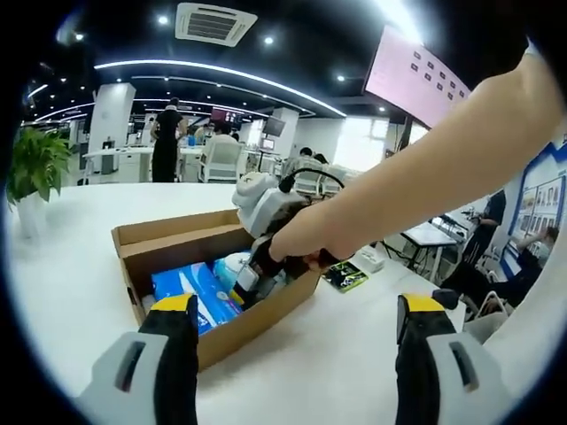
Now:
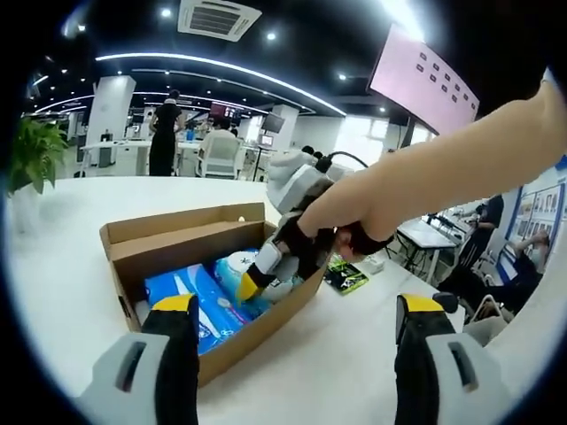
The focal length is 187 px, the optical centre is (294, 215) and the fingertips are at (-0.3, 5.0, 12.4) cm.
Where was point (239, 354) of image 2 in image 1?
[238, 344]
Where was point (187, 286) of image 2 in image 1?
[190, 281]
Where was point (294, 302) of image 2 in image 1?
[289, 298]
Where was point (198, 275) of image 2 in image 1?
[200, 272]
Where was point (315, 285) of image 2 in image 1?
[313, 283]
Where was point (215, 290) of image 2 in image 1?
[215, 285]
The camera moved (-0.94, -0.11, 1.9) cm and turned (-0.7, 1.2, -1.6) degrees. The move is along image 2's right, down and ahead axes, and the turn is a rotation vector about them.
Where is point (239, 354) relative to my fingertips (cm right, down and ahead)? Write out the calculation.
Same point in image 1: (238, 344)
Lens distortion: too large to triangulate
Depth ~ 16.1 cm
Right of the camera ~ -6.2 cm
Down from the camera ~ 15.7 cm
From the fingertips = (right, down, depth) - fingertips = (-6.2, 15.7, 16.1) - (-0.3, 5.0, 12.4) = (-5.9, 10.7, 3.7) cm
Would the fingertips close on that exact spot? no
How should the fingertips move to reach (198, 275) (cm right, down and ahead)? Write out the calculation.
Same point in image 1: (200, 272)
Lens distortion: too large to triangulate
Depth ~ 22.1 cm
Right of the camera ~ -13.2 cm
Down from the camera ~ 8.2 cm
From the fingertips = (right, down, depth) - fingertips = (-13.2, 8.2, 22.1) - (-0.3, 5.0, 12.4) = (-12.9, 3.2, 9.7) cm
Would the fingertips close on that exact spot? no
